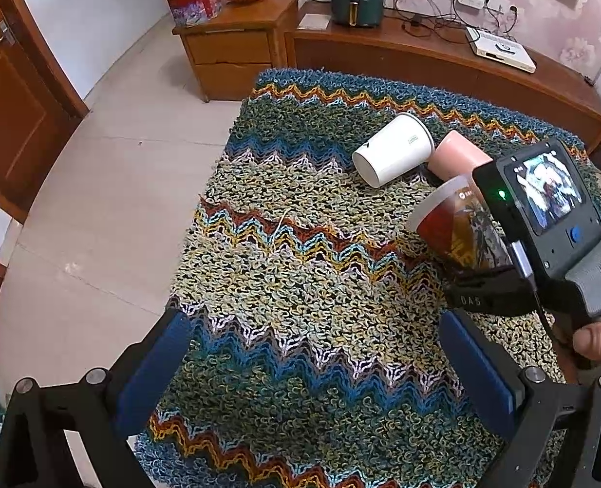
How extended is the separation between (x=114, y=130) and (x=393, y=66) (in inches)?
60.23

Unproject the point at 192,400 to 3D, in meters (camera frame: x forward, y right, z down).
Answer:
(0.287, -0.121, 0.176)

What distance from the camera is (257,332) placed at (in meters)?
0.31

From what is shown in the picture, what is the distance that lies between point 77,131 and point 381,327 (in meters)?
2.12

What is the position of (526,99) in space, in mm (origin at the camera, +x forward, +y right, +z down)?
(959, 1030, -647)

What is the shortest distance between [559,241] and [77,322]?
146.9cm

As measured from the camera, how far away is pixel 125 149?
1334 millimetres

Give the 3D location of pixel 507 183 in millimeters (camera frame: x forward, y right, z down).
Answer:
(142, 120, -34)

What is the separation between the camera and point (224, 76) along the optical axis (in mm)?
1227

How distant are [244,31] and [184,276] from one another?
1.10 meters

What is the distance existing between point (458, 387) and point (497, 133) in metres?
0.39

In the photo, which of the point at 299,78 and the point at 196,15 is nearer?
the point at 299,78

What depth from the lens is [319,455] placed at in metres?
0.26

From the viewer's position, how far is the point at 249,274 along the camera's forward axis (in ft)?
1.11

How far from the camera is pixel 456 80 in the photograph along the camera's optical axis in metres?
1.03

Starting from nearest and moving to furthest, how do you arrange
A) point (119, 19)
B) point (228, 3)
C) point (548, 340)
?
point (548, 340), point (228, 3), point (119, 19)

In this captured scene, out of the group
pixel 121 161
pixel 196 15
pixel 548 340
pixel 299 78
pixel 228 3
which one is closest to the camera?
pixel 548 340

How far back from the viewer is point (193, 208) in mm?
1163

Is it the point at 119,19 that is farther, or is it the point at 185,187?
the point at 119,19

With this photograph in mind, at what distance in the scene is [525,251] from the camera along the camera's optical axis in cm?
14.0

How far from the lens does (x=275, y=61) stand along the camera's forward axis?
1.11 m

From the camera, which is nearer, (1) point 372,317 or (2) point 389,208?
(1) point 372,317

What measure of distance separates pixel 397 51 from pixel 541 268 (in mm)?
1226
